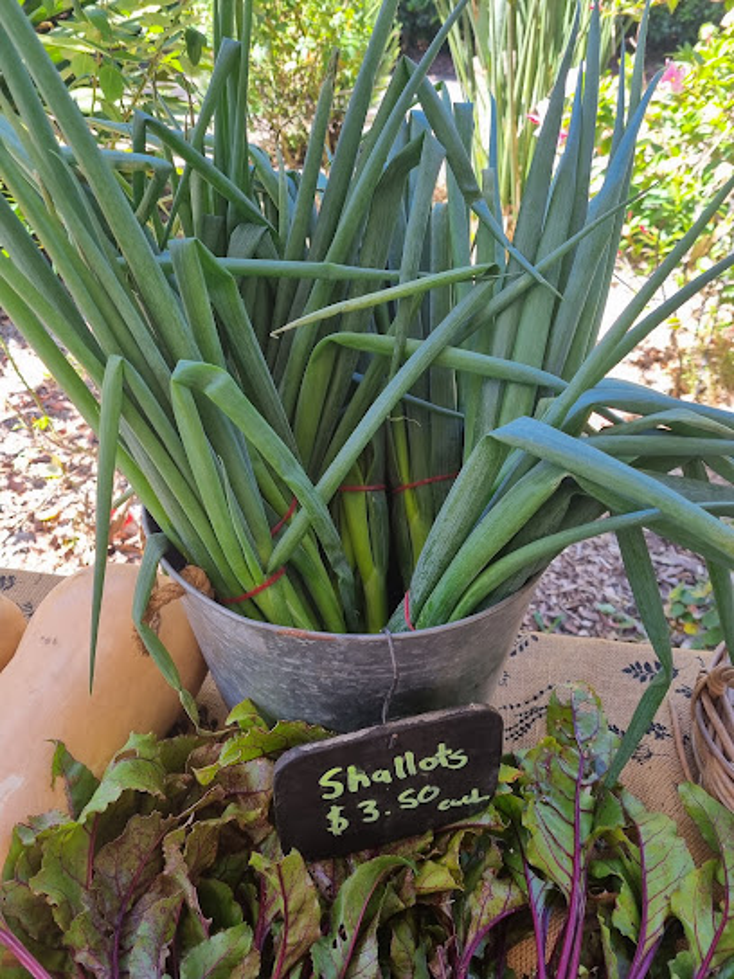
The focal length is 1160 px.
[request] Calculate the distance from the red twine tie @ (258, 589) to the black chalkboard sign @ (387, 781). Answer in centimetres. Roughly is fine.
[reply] 17
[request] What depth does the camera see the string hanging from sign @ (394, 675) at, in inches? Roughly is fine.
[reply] 32
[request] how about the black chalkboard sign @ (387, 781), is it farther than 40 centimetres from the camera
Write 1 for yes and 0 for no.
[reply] 1
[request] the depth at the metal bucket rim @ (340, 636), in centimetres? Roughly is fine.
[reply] 79
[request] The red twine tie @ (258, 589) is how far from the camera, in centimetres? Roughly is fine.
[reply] 84
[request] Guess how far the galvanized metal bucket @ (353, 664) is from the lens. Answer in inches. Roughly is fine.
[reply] 32
